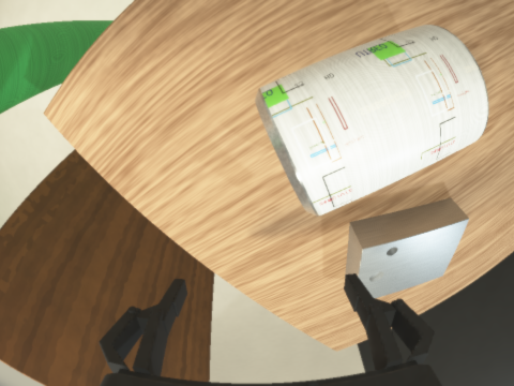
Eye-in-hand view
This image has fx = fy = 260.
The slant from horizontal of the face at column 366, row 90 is 44°.
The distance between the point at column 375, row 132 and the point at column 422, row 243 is 0.159 metres.
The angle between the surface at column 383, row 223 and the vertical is 0°.
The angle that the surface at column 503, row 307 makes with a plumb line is 0°.
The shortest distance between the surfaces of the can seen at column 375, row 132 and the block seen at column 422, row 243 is 0.070 metres.
